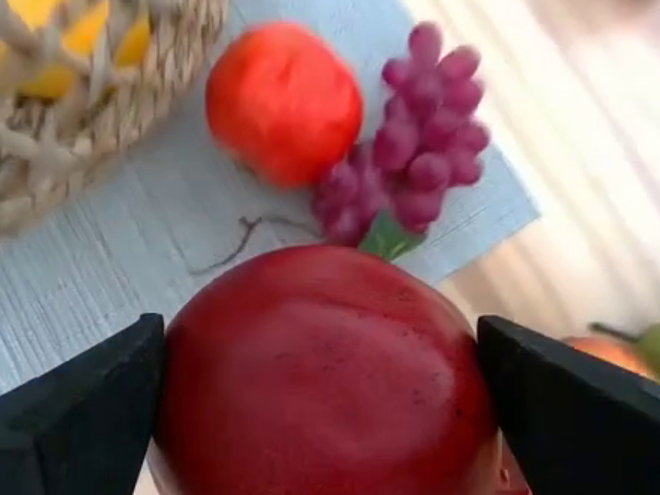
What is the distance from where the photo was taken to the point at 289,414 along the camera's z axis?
8.5 cm

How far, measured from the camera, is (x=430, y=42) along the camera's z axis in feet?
0.814

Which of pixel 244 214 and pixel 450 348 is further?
pixel 244 214

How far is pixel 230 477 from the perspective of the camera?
8.3 centimetres

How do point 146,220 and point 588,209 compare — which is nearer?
point 146,220

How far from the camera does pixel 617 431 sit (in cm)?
7.2

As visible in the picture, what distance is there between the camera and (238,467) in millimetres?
83

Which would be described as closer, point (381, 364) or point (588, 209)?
point (381, 364)

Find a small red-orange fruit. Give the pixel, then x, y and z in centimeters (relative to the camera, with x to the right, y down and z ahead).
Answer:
(284,100), at (-1.9, -6.2, 20.4)

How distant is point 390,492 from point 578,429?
1.24 inches

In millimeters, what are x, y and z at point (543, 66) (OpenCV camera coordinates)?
(129, -111, 312)

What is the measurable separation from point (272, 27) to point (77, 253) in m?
0.148

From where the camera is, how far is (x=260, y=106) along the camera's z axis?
0.203m

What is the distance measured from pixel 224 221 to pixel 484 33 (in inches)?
7.81

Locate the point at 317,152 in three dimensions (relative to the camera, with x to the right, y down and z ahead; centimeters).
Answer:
(-0.6, -4.2, 21.7)

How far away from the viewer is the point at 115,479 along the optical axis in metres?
0.076

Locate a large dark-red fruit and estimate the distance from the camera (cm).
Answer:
(322,382), 8.7 cm

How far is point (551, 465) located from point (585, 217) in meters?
0.242

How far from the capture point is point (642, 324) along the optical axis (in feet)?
0.945
